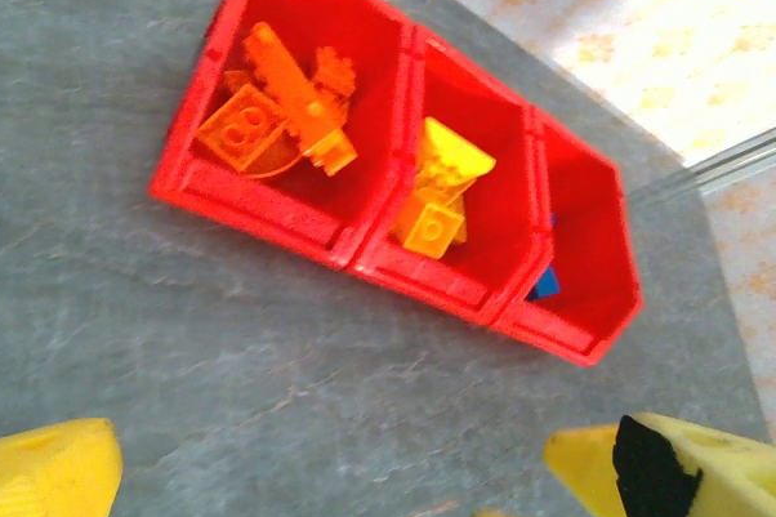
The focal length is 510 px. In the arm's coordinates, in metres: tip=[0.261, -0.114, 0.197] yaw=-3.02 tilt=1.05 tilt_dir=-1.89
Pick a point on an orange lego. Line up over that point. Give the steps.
Orange lego: pixel (325, 143)
Going straight down, the gripper lands at: (128, 474)
Offset right in the image ~ 0.059 m
Offset up in the image ~ 0.170 m
Image right, in the arm's axes = (cos(yaw), sin(yaw)) = (cos(-3.02), sin(-3.02)) = (-0.993, -0.121)
Image up, in the arm's axes = (-sin(yaw), cos(yaw)) = (0.121, -0.993)
Move = offset right * image right + offset up * image up = 0.059 * (-0.993, -0.121) + 0.170 * (0.121, -0.993) = (-0.038, -0.176) m
Target = tip + move = (0.261, -0.114) + (-0.038, -0.176) = (0.223, -0.290) m
Distance to move = sqrt((-0.038)**2 + (-0.176)**2) = 0.180 m
Lined up before the move (within 0.02 m)? 0.180 >= 0.02, so no
